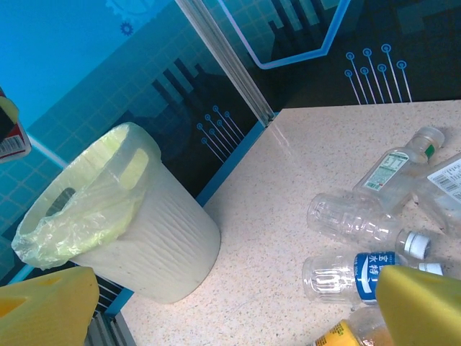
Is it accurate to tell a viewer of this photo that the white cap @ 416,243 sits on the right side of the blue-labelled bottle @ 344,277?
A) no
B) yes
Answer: B
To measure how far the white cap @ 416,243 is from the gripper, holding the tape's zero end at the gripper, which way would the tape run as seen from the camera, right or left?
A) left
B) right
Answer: B
